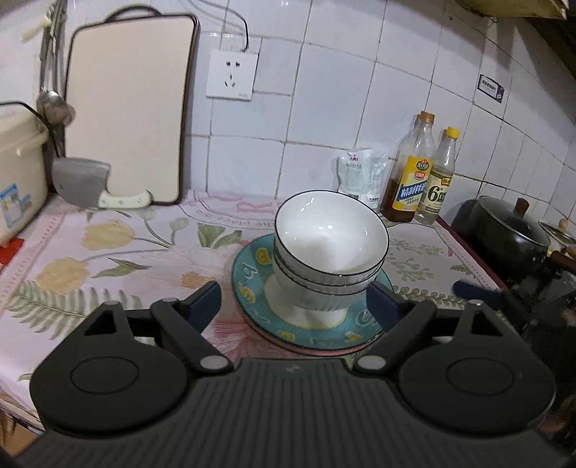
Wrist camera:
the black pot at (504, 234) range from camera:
47 centimetres
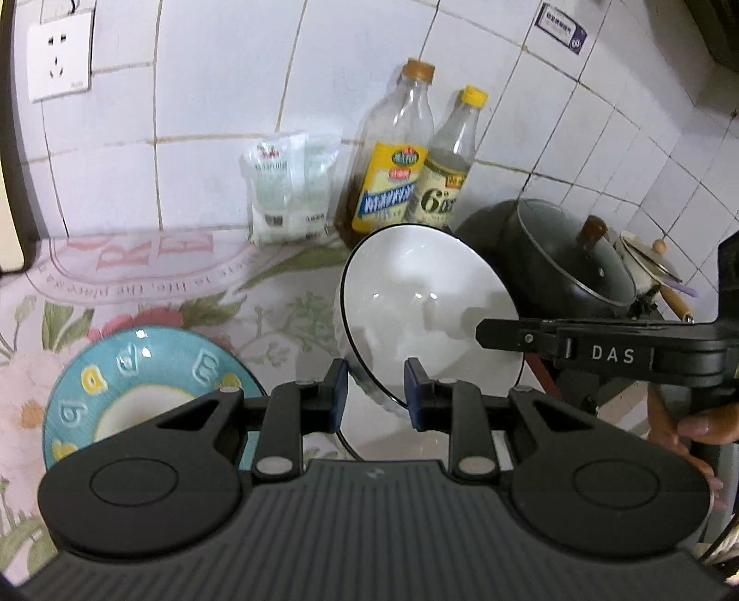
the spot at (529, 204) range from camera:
52 centimetres
